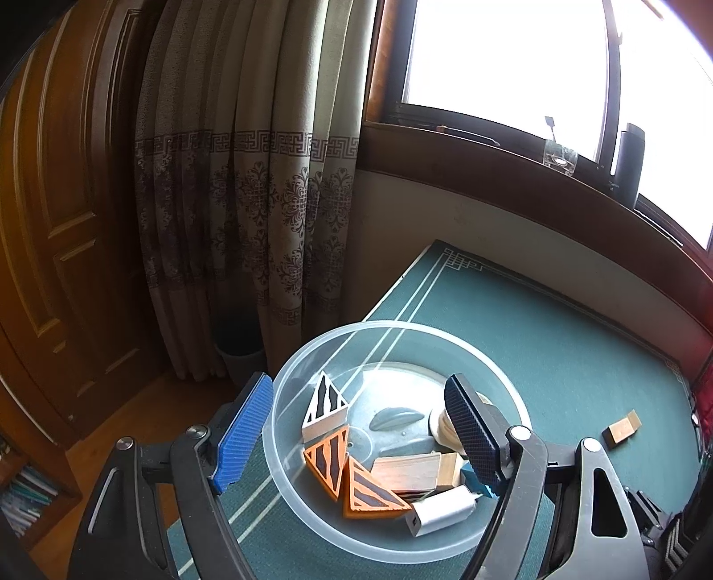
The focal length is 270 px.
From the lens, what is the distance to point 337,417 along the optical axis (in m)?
0.203

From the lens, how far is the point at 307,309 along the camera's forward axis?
2.402 ft

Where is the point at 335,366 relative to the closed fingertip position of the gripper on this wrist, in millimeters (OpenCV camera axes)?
(-21, 30, 138)

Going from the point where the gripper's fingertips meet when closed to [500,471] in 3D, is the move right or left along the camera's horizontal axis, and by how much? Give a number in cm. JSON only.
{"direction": "right", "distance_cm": 4.1}

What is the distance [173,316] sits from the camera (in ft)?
2.492

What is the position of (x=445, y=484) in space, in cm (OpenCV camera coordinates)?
(6.7, 13.7, 16.4)

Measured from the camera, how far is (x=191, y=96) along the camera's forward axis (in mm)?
412

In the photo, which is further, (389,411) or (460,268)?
(460,268)

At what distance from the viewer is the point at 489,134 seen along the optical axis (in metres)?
0.460

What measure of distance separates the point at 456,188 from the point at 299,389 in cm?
46.9

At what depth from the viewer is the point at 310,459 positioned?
0.161 meters

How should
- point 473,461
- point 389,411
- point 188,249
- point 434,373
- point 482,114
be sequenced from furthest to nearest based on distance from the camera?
1. point 188,249
2. point 482,114
3. point 434,373
4. point 389,411
5. point 473,461

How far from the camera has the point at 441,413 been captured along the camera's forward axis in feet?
0.708

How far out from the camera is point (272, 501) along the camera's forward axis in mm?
155

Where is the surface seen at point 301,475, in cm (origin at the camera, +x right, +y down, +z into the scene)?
(-4.2, 13.1, 17.4)

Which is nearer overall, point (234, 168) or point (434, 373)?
point (434, 373)

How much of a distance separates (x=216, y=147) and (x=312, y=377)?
0.597m

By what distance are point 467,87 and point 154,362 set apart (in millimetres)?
1373

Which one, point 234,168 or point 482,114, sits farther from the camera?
point 234,168

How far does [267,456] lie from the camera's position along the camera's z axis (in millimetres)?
155

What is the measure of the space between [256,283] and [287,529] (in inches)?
23.61

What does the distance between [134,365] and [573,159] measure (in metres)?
1.467

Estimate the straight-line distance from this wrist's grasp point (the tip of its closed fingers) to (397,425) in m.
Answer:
0.124

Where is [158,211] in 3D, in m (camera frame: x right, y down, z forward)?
(-0.517, -0.233, 0.548)

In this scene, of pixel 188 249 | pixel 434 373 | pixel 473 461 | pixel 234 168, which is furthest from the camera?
pixel 188 249

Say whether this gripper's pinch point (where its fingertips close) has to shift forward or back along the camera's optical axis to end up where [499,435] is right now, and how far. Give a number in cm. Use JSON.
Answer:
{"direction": "back", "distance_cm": 6.1}

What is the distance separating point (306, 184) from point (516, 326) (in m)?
0.454
